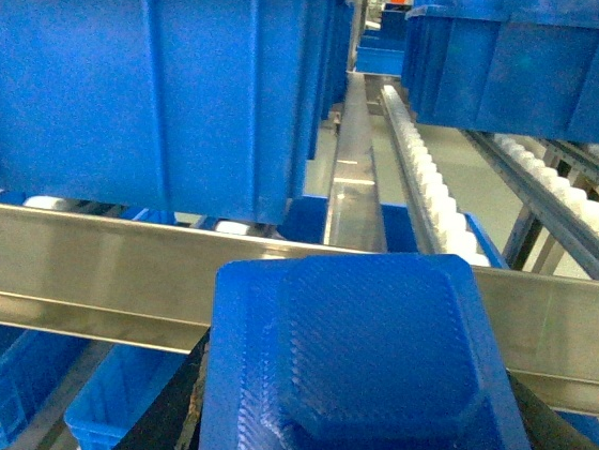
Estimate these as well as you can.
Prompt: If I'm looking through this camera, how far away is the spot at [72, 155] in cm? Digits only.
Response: 30.9

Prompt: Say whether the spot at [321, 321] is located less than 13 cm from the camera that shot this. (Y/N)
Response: Y

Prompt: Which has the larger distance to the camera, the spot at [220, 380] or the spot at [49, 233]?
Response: spot at [49, 233]

